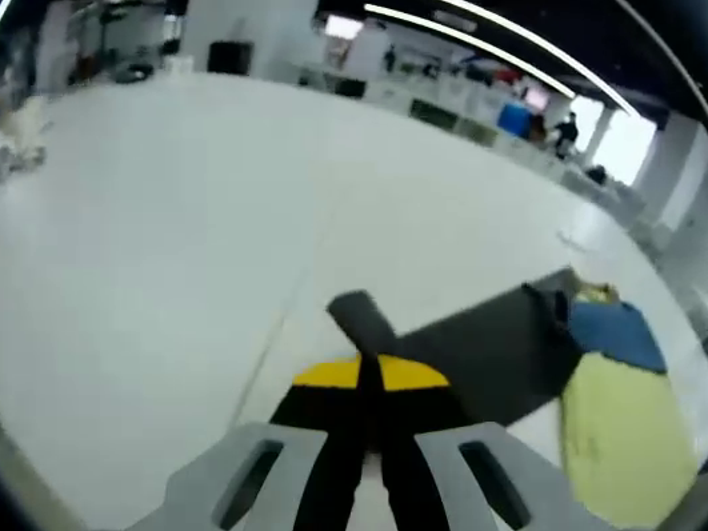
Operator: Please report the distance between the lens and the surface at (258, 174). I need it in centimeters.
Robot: Approximately 34.8 cm
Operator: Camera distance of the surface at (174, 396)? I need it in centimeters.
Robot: Approximately 13.6 cm
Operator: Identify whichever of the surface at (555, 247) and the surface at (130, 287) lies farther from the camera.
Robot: The surface at (555, 247)
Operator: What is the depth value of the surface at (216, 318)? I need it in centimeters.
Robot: Approximately 18.7 cm
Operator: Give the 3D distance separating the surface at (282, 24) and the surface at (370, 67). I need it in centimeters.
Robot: Approximately 101.2 cm
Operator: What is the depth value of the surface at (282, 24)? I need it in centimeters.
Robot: Approximately 184.3 cm
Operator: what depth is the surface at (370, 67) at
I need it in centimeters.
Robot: Approximately 188.6 cm
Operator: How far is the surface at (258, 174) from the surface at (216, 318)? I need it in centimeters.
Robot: Approximately 22.8 cm
